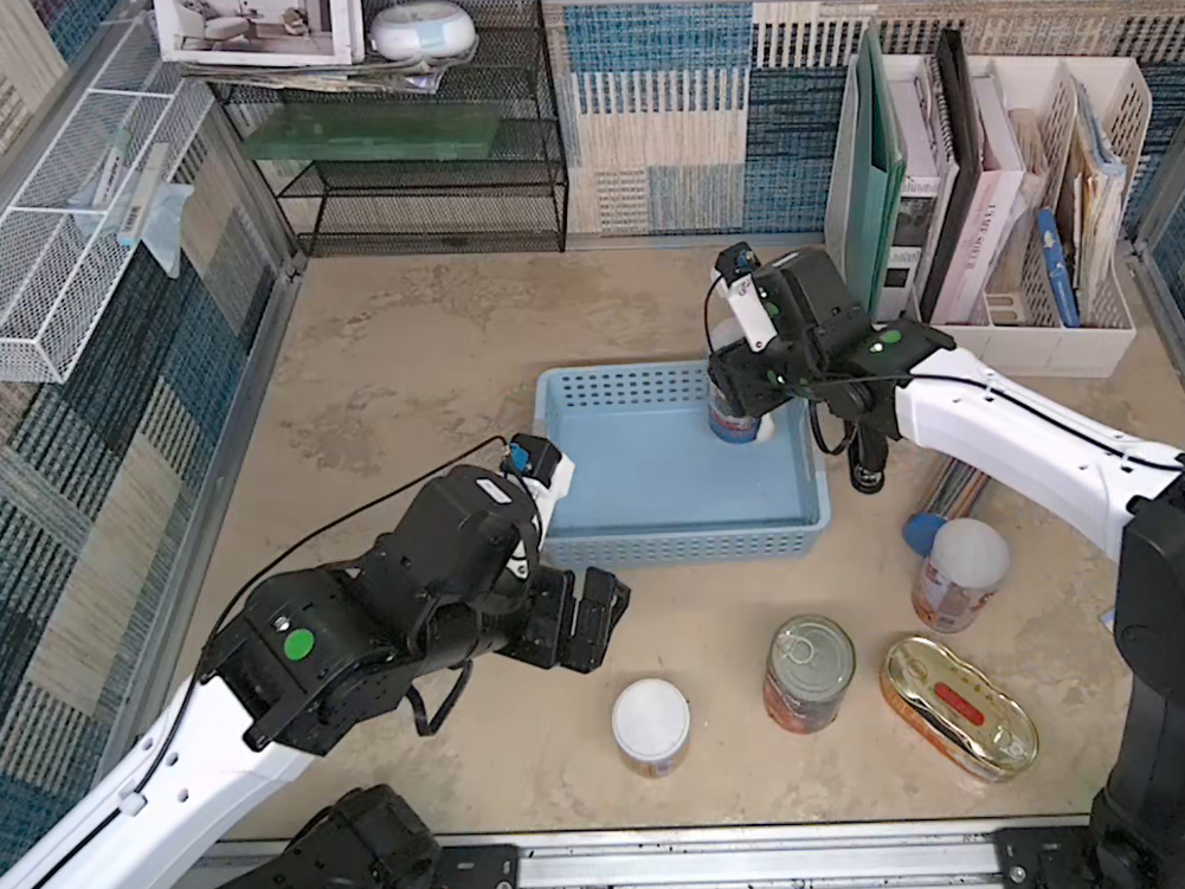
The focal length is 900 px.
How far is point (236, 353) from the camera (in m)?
1.154
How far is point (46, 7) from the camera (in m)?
0.814
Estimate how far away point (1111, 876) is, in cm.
67.7
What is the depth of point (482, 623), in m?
0.554
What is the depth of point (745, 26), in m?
1.032
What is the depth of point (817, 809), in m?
0.795
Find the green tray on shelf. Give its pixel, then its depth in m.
(417, 131), 1.036 m
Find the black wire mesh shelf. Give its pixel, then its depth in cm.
(510, 200), 121.4 cm
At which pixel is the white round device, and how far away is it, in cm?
(413, 29), 87.0 cm
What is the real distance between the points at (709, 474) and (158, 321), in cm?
62.9
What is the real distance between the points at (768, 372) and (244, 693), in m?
0.470
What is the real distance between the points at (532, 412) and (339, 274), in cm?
42.9
